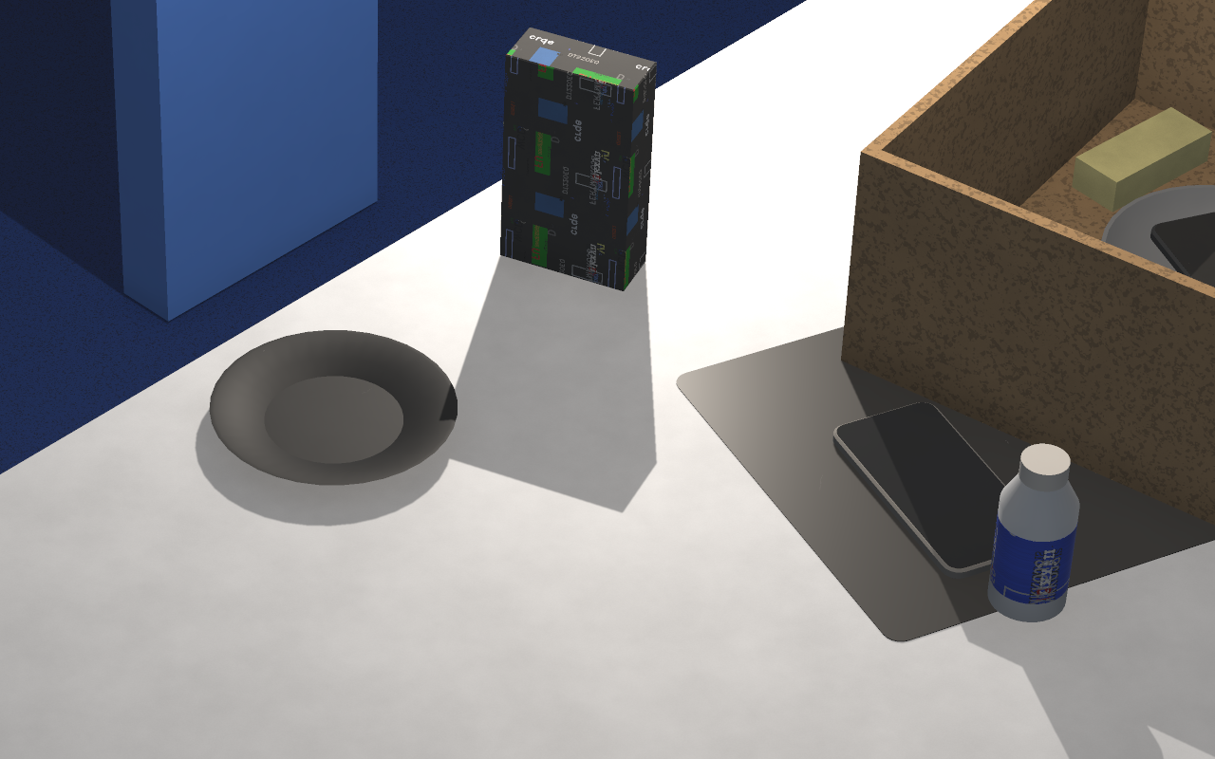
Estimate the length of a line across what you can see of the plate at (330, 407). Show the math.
Actual size ≈ 15.9 cm
Opposite edges: (210, 407), (457, 407)
Apparent size = 457 − 210 = 247 px
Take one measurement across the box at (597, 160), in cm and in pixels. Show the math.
Actual size ≈ 10.0 cm
Opposite edges: (503, 155), (650, 163)
Apparent size = √((650 − 503)² + (163 − 155)²) = 147 px
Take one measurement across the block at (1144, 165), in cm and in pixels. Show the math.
Actual size ≈ 4.7 cm
Opposite edges: (1126, 130), (1156, 187)
Apparent size = √((1156 − 1126)² + (187 − 130)²) = 64 px
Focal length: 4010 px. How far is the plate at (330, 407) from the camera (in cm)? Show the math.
Distance = focal length × actual size ÷ apparent size = 4010 × 15.9 ÷ 247 = 258.1 cm
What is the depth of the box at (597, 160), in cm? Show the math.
Distance = focal length × actual size ÷ apparent size = 4010 × 10.0 ÷ 147 = 272.8 cm
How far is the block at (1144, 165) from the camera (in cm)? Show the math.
Distance = focal length × actual size ÷ apparent size = 4010 × 4.7 ÷ 64 = 294.5 cm
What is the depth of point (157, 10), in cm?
369.2
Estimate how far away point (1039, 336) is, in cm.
255.5
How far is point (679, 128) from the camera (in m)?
2.876
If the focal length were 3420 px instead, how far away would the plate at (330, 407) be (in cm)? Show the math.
Distance = focal length × actual size ÷ apparent size = 3420 × 15.9 ÷ 247 = 220.2 cm
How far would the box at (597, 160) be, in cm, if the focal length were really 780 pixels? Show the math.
Distance = focal length × actual size ÷ apparent size = 780 × 10.0 ÷ 147 = 53.1 cm
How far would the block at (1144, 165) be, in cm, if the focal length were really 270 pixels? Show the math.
Distance = focal length × actual size ÷ apparent size = 270 × 4.7 ÷ 64 = 19.8 cm
